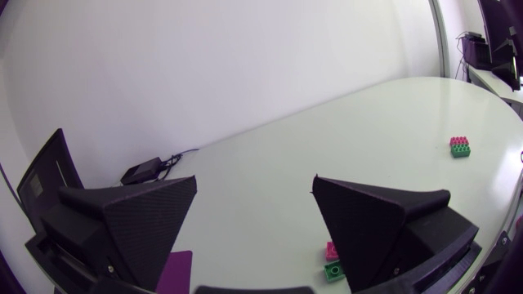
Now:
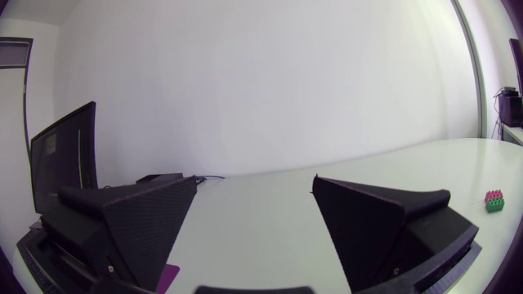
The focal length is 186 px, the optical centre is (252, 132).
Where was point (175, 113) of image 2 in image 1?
[135, 101]
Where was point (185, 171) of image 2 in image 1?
[160, 154]
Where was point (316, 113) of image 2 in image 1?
[272, 69]
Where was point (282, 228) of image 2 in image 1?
[263, 189]
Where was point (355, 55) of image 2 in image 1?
[304, 7]
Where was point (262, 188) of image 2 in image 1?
[236, 152]
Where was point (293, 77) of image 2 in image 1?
[243, 39]
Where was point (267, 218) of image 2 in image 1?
[248, 182]
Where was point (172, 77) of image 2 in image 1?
[122, 67]
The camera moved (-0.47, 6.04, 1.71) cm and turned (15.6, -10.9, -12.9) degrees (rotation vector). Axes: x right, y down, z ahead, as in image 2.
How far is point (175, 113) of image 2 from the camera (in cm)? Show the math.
Same point in image 1: (135, 101)
Lens distortion: too large to triangulate
Depth by eye ≈ 82.9 cm
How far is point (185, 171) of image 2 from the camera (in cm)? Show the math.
Same point in image 1: (160, 154)
Lens distortion: too large to triangulate
Depth by eye ≈ 88.3 cm
